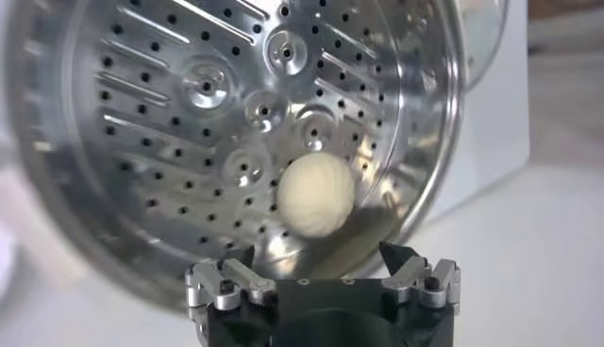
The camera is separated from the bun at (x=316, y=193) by 268 millimeters.
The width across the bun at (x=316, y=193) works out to 71 millimeters.
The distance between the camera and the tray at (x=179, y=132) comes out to 246 millimeters.
